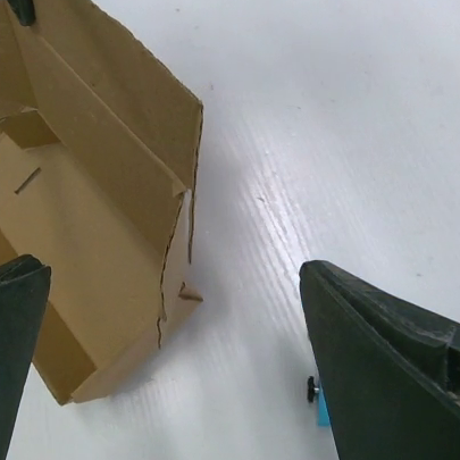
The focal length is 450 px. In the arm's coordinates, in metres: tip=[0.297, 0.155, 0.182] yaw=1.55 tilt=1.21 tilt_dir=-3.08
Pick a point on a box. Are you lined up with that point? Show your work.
Box: pixel (81, 217)
Spot straight below the gripper: (228, 319)
Offset right in the picture ≈ -0.116 m
Offset up in the picture ≈ 0.082 m
Picture right, in the arm's axes = (cos(yaw), sin(yaw)) = (cos(1.55), sin(1.55)) = (0.021, 1.000)
Picture up, in the arm's axes = (-sin(yaw), cos(yaw)) = (-1.000, 0.021)
Move = offset right · picture right + offset up · picture up = -0.116 · (0.021, 1.000) + 0.082 · (-1.000, 0.021) = (-0.084, -0.114) m
New position = tip + move = (0.297, 0.155) + (-0.084, -0.114) = (0.213, 0.041) m
Distance to move = √((-0.084)² + (-0.114)²) = 0.142 m
Lined up (within 0.02 m)? 0.142 ≥ 0.02, so no
